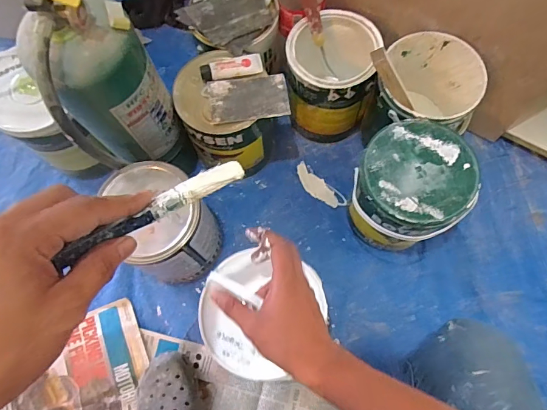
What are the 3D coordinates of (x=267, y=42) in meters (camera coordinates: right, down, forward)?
(-0.010, -0.291, 0.712)

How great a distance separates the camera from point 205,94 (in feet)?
2.157

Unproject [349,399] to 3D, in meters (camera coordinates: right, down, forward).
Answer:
(0.068, 0.174, 0.355)

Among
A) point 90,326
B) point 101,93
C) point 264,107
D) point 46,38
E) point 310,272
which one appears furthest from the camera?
point 90,326

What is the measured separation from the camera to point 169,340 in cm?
72.8

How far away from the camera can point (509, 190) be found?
79.4 cm

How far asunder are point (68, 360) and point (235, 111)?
1.779 feet

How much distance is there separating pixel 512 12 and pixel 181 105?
0.532 m

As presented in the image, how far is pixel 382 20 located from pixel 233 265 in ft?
1.733

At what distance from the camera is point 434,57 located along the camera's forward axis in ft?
2.360

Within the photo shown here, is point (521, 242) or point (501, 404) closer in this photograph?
point (501, 404)

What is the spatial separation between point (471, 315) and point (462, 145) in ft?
1.065

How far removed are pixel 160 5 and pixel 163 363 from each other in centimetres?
80.1

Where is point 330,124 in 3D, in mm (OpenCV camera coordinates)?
(111, -156, 770)

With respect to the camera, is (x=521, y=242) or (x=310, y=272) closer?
(x=310, y=272)

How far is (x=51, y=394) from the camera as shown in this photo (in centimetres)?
70.8

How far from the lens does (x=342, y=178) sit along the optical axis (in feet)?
2.684

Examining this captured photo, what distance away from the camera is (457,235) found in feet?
2.532

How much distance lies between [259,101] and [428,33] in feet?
1.047

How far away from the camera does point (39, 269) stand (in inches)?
8.18

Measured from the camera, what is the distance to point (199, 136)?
67.5cm

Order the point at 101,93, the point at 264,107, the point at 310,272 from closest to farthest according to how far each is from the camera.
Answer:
1. the point at 101,93
2. the point at 310,272
3. the point at 264,107

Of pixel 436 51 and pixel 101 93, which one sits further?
pixel 436 51
